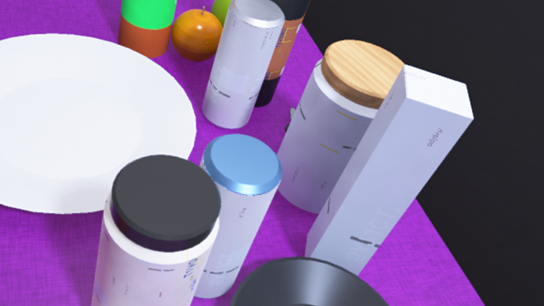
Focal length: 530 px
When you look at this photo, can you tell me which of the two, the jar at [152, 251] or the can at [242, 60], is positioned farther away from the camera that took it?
the can

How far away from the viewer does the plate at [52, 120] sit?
approx. 19.3 inches

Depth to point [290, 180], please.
approx. 19.4 inches

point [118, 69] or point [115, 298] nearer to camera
point [115, 298]

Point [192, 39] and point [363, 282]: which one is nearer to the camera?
point [363, 282]

